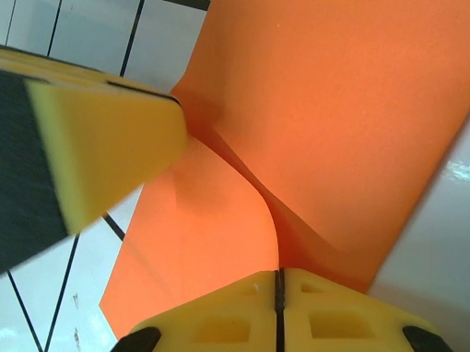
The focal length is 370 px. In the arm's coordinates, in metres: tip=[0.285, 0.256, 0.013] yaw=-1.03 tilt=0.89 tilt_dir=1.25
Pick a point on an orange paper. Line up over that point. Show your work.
Orange paper: at (348, 50)
Spot straight below the gripper: (293, 287)
Offset right in the picture ≈ 0.022 m
Offset up in the picture ≈ 0.059 m
Picture right, in the arm's axes = (cos(yaw), sin(yaw)) = (cos(-1.03), sin(-1.03)) = (0.515, -0.857)
Picture up, in the arm's axes = (-sin(yaw), cos(yaw)) = (0.857, 0.515)
Move = offset right × picture right + offset up × picture up = 0.022 × (0.515, -0.857) + 0.059 × (0.857, 0.515) = (0.062, 0.012) m
Goal = tip + move = (0.285, 0.256) + (0.062, 0.012) = (0.347, 0.268) m
Length of the move = √(0.062² + 0.012²) = 0.063 m
Lined up already (within 0.02 m)? 0.063 ≥ 0.02, so no
